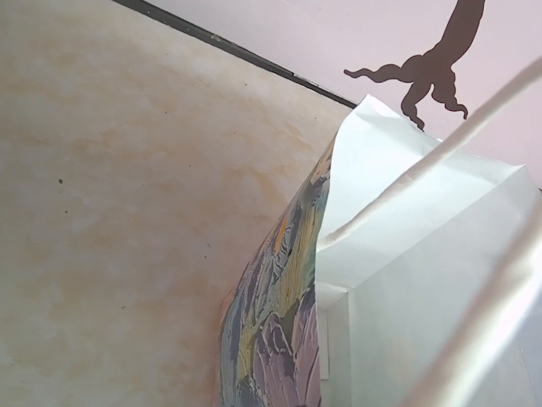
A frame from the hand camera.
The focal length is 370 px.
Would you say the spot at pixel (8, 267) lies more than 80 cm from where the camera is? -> no
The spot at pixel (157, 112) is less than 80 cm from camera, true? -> yes
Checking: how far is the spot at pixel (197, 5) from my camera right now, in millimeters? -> 550 mm
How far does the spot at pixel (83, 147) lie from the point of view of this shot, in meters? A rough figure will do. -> 0.41 m
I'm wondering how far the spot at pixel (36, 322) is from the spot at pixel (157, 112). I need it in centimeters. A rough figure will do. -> 23 cm
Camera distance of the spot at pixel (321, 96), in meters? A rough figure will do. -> 0.58 m
